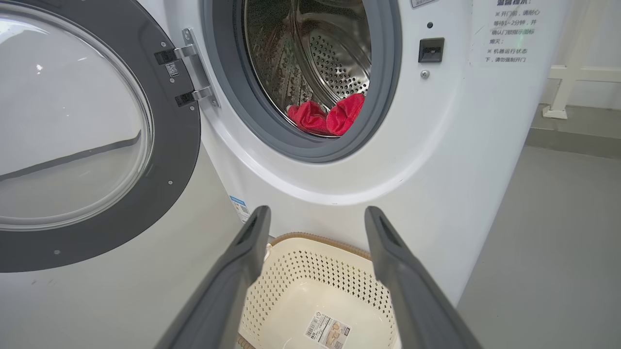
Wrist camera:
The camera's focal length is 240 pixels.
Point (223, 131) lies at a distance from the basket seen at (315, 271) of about 38 cm.
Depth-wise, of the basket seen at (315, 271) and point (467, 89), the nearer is point (467, 89).
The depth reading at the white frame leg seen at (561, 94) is 76 cm.
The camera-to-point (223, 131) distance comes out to 53 cm.
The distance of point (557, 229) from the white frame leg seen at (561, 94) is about 52 cm.
